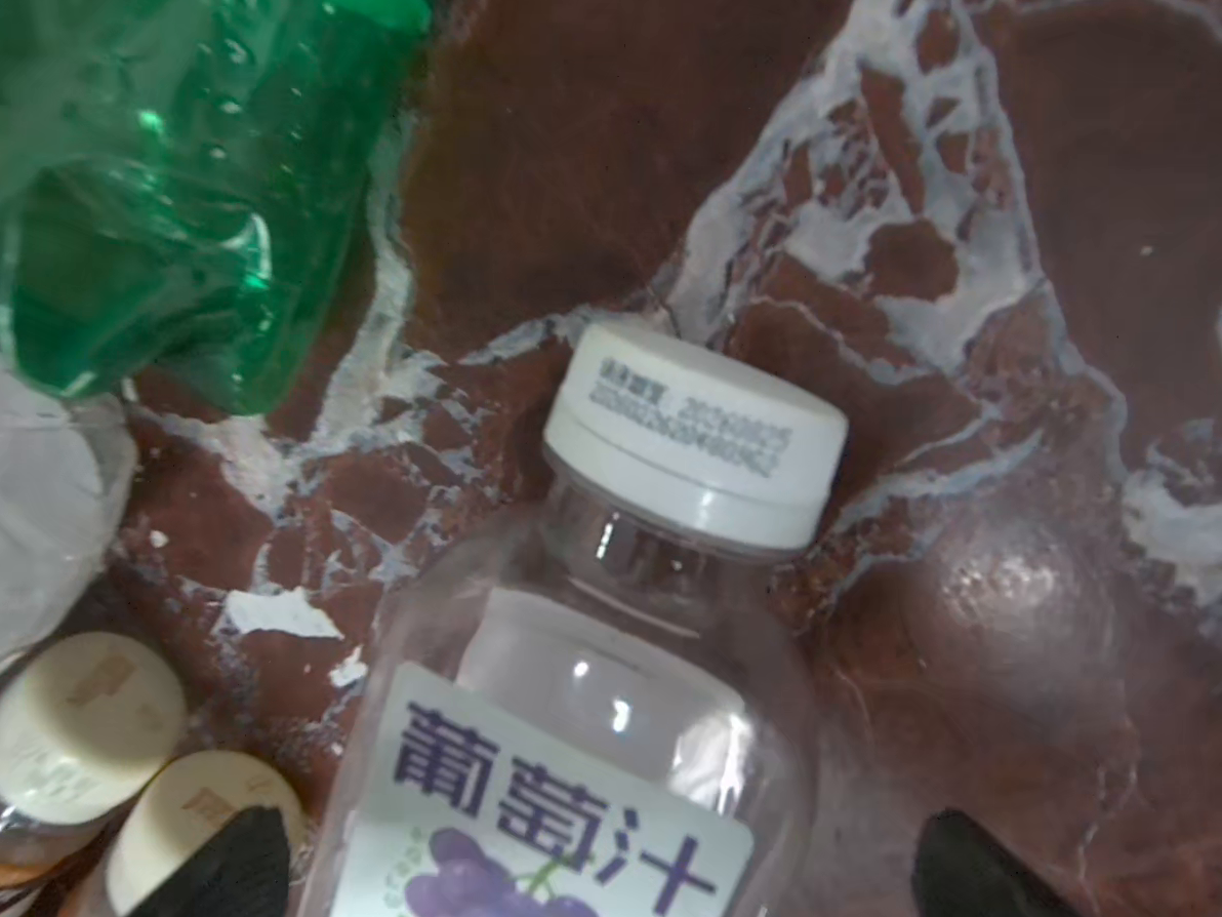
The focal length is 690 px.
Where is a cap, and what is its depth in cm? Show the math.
Pixel: (675, 426)
Edge pixels: (561, 388), (827, 490)
Size in pixels = √((827 − 561)² + (490 − 388)²) = 285 px
True size ≈ 3.9 cm
Depth = focal length × true size ÷ size in pixels = 690 × 3.9 ÷ 285 = 9.4 cm
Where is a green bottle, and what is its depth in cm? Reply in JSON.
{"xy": [128, 96], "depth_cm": 9.2}
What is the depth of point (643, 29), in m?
0.12
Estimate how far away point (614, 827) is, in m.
0.09
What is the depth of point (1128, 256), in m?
0.10
